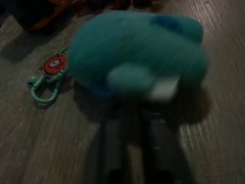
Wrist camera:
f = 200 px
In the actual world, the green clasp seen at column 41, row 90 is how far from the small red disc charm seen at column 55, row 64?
Roughly 2.6 cm.
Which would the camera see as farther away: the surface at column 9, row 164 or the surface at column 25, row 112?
The surface at column 25, row 112.
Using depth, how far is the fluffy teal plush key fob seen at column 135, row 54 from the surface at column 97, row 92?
Roughly 3.5 cm.
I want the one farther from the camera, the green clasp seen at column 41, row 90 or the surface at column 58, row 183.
The green clasp seen at column 41, row 90.
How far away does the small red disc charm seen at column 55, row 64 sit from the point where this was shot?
Roughly 17.1 cm.
